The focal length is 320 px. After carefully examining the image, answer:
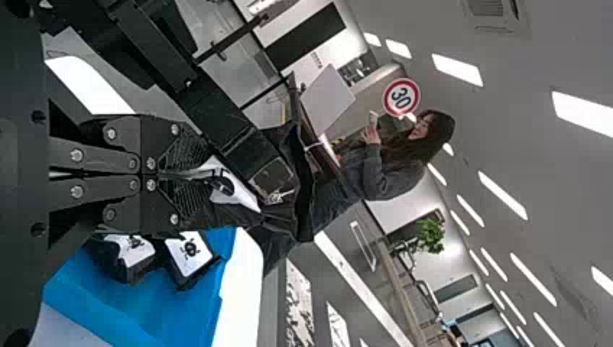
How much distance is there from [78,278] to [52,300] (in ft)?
0.147

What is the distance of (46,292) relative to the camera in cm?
31.3

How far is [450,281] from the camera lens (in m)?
7.537

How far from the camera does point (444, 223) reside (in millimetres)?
7564

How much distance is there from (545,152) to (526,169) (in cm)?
55.4

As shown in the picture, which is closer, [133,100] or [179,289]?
[179,289]

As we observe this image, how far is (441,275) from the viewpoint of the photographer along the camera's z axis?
755.4cm

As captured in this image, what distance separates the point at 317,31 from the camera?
6574 millimetres

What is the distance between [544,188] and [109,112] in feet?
14.179

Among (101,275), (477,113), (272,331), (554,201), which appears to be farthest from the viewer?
(477,113)

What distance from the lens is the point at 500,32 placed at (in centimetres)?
282.1

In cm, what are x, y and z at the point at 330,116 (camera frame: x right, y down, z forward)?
(8.8, -25.3, 142.2)

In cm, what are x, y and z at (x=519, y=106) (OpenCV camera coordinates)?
(214.1, -67.8, 319.1)

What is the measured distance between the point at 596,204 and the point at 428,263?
5046 mm

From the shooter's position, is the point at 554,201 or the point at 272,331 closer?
the point at 272,331

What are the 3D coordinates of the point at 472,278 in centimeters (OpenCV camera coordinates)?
(385.7, 254.2, 746.2)

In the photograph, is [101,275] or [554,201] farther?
[554,201]

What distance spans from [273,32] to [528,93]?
16.591ft

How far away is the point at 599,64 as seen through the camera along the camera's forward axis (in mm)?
2099

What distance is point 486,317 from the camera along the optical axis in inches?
284.44

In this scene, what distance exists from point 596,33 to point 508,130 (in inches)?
69.18

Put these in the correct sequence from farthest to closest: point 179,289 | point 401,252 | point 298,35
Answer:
point 401,252
point 298,35
point 179,289

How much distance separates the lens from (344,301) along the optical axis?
374.7cm
